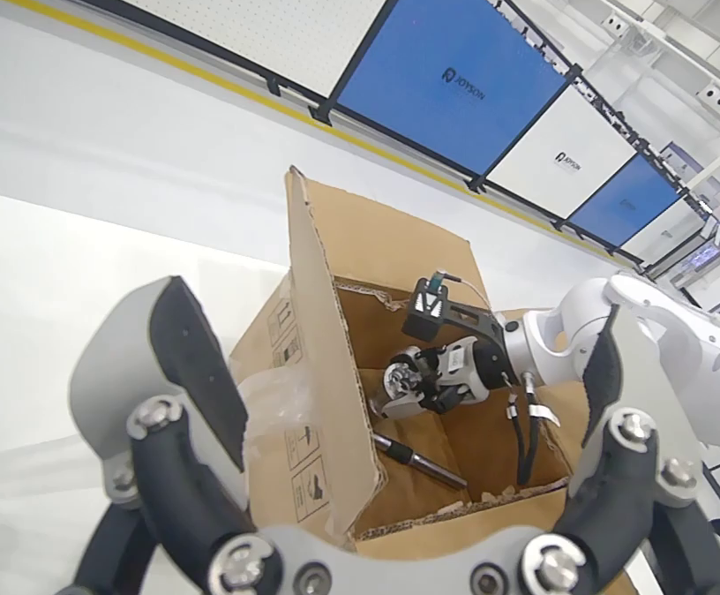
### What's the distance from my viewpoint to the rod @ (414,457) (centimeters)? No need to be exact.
About 52 centimeters.

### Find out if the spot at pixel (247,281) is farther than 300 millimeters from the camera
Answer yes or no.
Yes.

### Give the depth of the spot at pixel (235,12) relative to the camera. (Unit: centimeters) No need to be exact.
About 198 centimeters.

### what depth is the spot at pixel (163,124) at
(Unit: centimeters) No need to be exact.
About 168 centimeters.

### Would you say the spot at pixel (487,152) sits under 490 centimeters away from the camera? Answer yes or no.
Yes.

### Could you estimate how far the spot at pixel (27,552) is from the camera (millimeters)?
About 310 millimeters.

